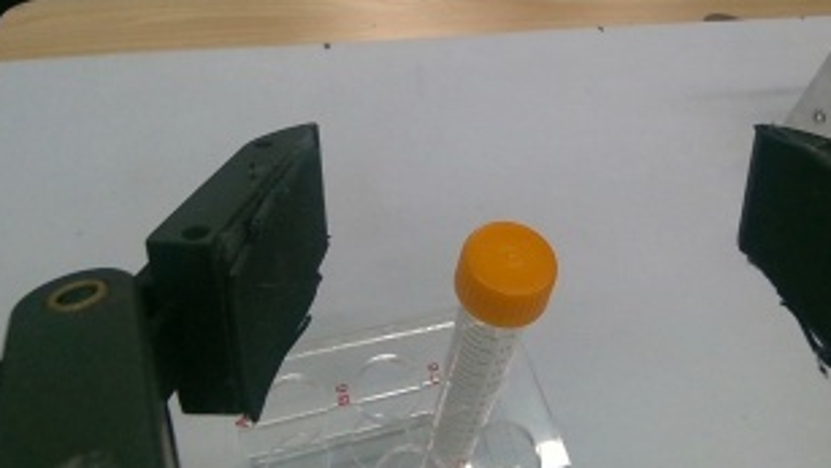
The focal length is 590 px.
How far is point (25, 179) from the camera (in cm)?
26.6
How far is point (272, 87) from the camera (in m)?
0.336
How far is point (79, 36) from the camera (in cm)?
37.6
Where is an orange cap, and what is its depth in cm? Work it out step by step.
Position in the image: (507, 263)
Edges: (489, 323), (521, 226)
Apparent size = sqrt((521 - 489)**2 + (323 - 226)**2) = 102 px
Actual size ~ 2.2 cm
Distance = focal length * actual size / apparent size = 590 * 2.2 / 102 = 12.7 cm
